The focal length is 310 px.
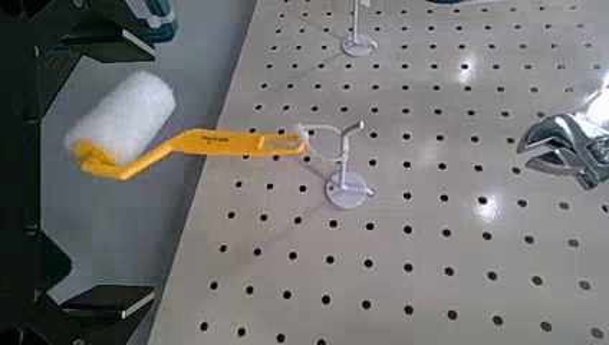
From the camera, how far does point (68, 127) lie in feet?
1.228

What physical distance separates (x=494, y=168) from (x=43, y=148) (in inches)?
18.91

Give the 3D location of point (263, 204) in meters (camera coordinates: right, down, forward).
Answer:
(-0.036, 0.026, 0.265)

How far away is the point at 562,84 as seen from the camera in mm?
285

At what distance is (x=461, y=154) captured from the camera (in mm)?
265

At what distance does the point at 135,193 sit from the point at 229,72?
0.179 metres

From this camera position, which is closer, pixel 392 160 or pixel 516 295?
pixel 516 295

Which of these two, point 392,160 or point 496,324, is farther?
point 392,160

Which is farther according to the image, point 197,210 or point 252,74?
point 252,74

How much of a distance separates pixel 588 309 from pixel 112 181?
419 mm

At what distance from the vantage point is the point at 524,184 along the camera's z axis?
246 millimetres

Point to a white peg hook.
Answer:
(338, 158)

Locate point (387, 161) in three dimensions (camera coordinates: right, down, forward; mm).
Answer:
(70, -11, 270)

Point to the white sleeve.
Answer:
(122, 120)

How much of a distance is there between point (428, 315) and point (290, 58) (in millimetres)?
281

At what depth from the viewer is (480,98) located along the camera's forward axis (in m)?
0.288

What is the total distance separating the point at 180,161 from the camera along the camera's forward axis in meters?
0.330

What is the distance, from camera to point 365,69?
12.67 inches

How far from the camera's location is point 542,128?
17.0cm
